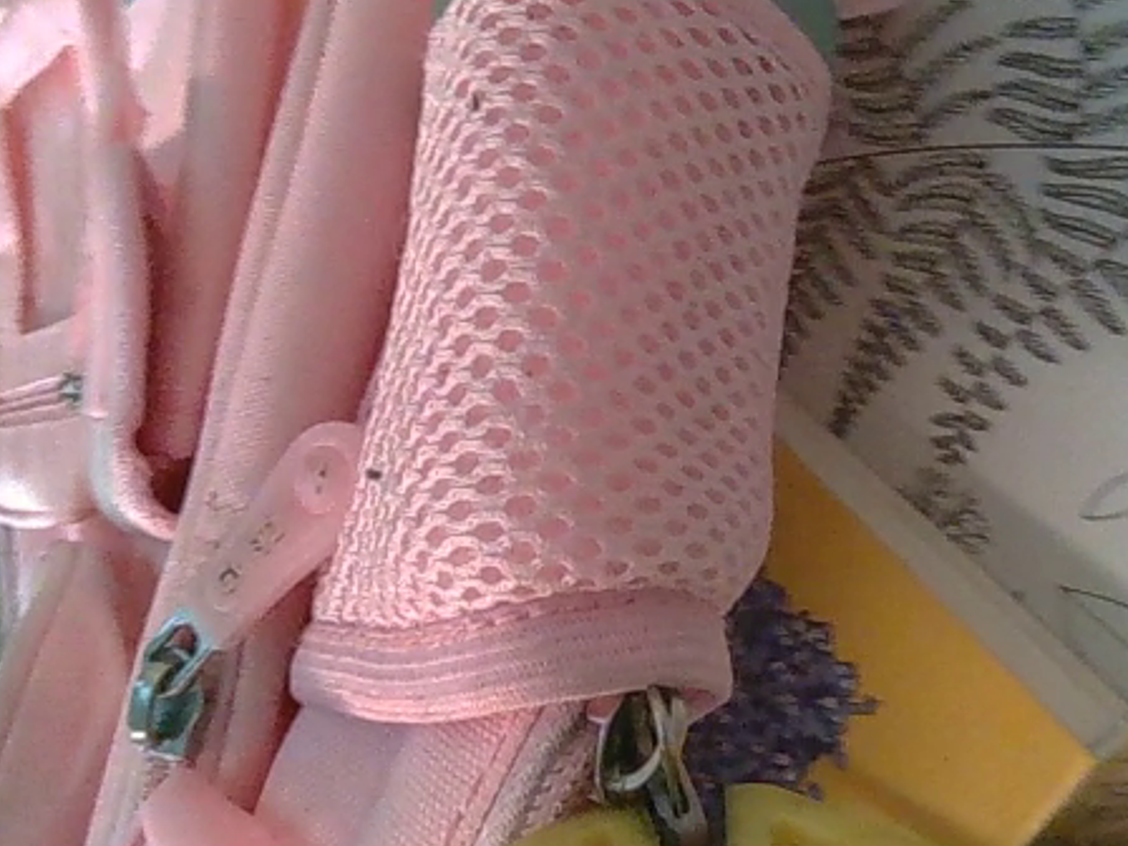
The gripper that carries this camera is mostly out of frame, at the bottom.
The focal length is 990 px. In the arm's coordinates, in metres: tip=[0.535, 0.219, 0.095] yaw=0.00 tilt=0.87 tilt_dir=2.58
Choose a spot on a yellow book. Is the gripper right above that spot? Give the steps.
Yellow book: at (942, 676)
Going straight down, the gripper lands at: (1004, 704)
Error right in the image: about -0.009 m
Error up in the image: about 0.003 m
Image right, in the arm's axes = (cos(yaw), sin(yaw)) = (cos(0.00), sin(0.00)) = (1.000, 0.000)
Image up, in the arm's axes = (-sin(yaw), cos(yaw)) = (0.000, 1.000)
Move = error right * image right + error up * image up = -0.009 * (1.000, 0.000) + 0.003 * (0.000, 1.000) = (-0.009, 0.003) m
Goal = tip + move = (0.535, 0.219) + (-0.009, 0.003) = (0.526, 0.222) m
Length of the move = sqrt((-0.009)^2 + 0.003^2) = 0.009 m
Lined up (within 0.02 m)? 0.009 < 0.02, so yes
